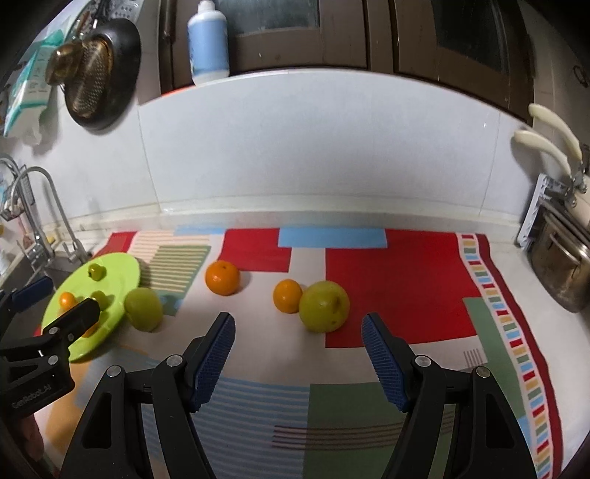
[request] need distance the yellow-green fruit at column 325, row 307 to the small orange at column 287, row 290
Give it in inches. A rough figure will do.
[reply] 2 inches
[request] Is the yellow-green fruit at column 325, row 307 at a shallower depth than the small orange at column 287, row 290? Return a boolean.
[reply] True
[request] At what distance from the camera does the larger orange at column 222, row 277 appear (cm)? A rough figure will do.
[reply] 24 centimeters
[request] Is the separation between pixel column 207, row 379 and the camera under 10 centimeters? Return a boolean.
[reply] True
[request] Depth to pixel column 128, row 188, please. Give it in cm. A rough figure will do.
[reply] 34 centimeters
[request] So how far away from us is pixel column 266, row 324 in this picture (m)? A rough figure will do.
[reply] 0.22 meters
